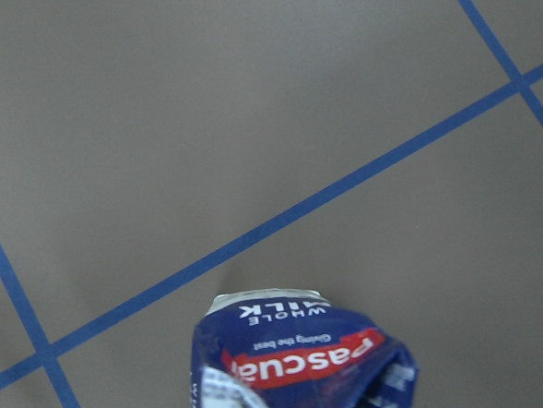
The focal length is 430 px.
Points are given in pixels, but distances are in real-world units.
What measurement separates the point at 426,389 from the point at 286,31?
0.907 ft

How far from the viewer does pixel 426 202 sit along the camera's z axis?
0.31 m

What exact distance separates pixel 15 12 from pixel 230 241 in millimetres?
234

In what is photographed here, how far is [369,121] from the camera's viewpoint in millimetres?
319

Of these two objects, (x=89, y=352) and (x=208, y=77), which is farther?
(x=208, y=77)

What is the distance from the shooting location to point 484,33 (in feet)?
1.09

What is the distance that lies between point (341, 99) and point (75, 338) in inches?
9.89

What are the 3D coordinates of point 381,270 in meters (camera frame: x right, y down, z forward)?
(0.078, 0.047, 0.304)

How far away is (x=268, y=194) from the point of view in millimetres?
308

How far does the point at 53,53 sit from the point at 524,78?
35.7 centimetres

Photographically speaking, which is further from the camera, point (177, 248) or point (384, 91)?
point (384, 91)

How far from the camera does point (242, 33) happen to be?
0.32 m

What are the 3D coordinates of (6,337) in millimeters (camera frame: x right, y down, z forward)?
(-176, 89, 286)

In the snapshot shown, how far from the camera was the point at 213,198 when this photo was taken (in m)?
0.30

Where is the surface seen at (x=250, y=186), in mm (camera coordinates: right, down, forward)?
(-15, -12, 308)

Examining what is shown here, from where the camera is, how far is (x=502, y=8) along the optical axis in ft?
1.11

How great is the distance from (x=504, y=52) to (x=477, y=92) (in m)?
0.04

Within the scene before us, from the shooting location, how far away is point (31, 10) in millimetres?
319

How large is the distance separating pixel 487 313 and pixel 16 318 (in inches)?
12.77

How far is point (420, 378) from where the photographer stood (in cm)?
29.4
